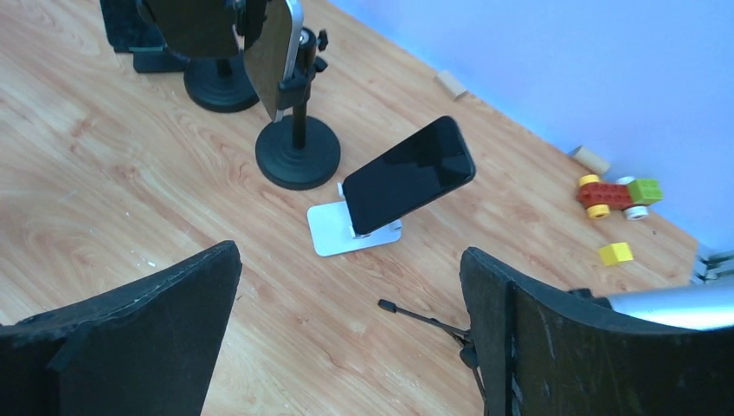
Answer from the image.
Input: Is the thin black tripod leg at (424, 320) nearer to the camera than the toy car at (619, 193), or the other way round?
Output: the thin black tripod leg
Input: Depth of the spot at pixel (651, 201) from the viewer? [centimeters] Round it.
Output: 53 centimeters
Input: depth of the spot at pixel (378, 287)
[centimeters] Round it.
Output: 45 centimeters
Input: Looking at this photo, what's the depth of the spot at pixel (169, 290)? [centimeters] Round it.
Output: 10 centimeters
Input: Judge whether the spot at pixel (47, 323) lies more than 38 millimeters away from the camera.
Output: yes
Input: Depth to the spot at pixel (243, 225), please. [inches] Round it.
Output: 18 inches
